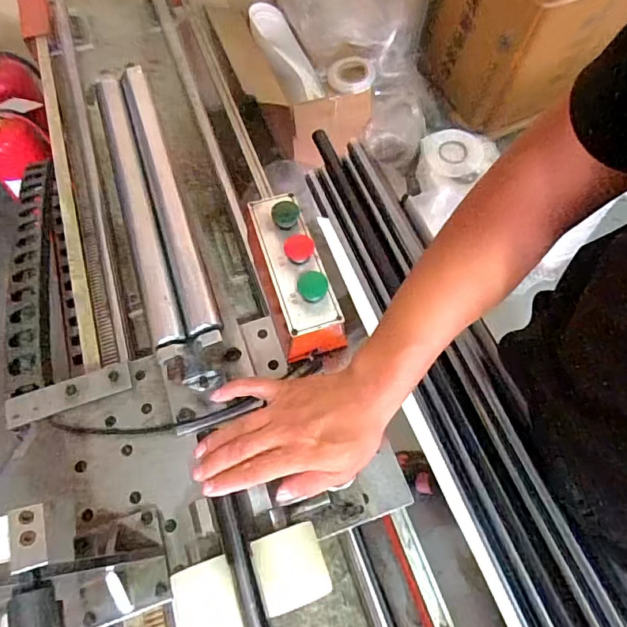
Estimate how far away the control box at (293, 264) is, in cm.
67.7
